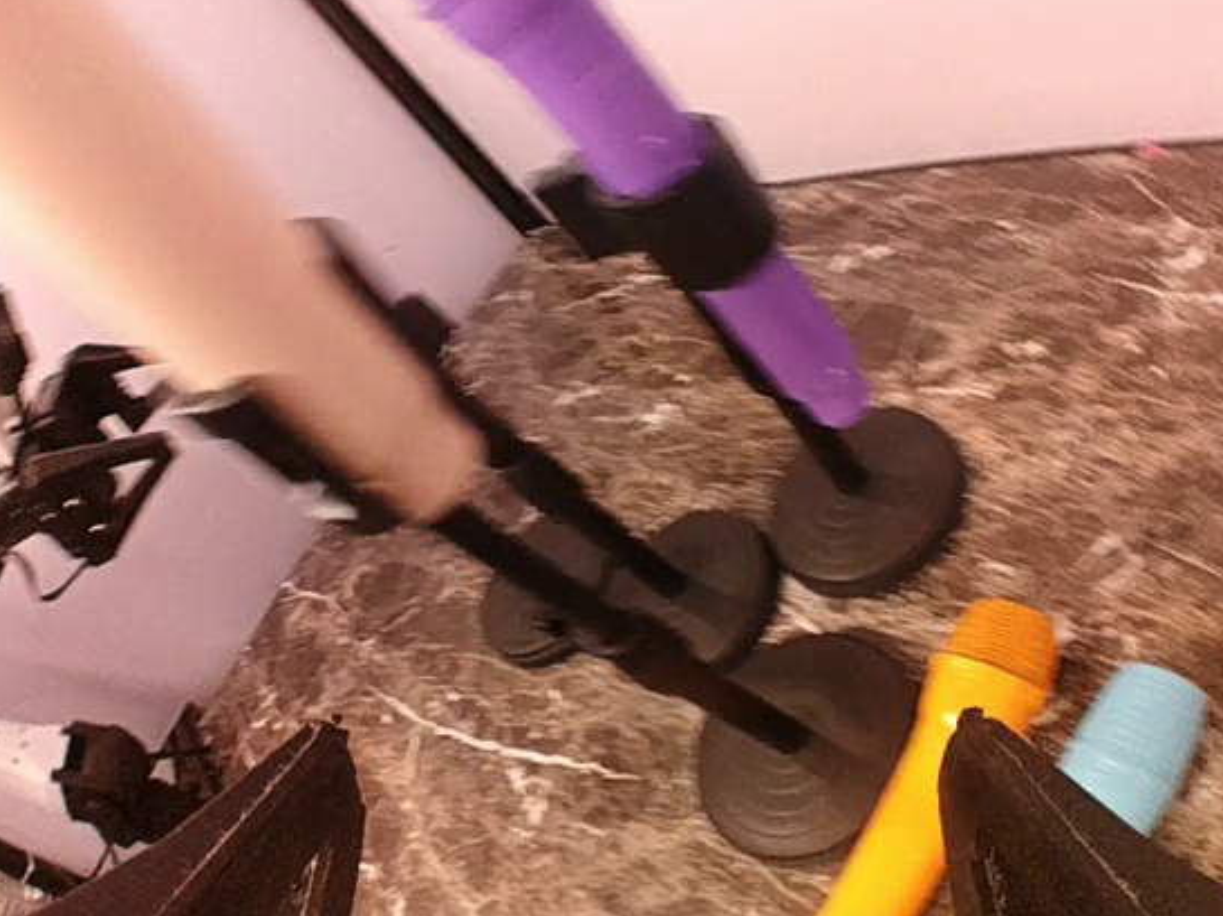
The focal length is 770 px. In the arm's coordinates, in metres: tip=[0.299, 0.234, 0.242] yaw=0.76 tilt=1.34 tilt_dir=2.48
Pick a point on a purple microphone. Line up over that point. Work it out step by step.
Purple microphone: pixel (603, 113)
Where the gripper would land: (991, 912)
Error right in the picture ≈ 0.001 m
Error up in the picture ≈ 0.167 m
Picture right, in the arm's axes = (cos(yaw), sin(yaw)) = (cos(0.76), sin(0.76)) = (0.725, 0.689)
Picture up, in the arm's axes = (-sin(yaw), cos(yaw)) = (-0.689, 0.725)
Move = error right * picture right + error up * picture up = 0.001 * (0.725, 0.689) + 0.167 * (-0.689, 0.725) = (-0.114, 0.122) m
New position = tip + move = (0.299, 0.234) + (-0.114, 0.122) = (0.185, 0.356) m
Length of the move = sqrt((-0.114)^2 + 0.122^2) = 0.167 m
Already lined up (within 0.02 m)? 0.167 >= 0.02, so no
